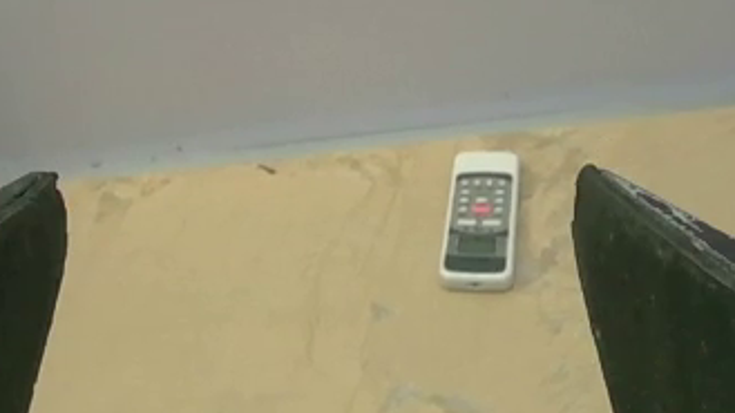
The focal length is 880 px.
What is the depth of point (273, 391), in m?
0.606
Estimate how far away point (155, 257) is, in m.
0.727
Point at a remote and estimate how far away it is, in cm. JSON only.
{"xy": [476, 253], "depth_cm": 64.4}
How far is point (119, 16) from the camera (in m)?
0.757
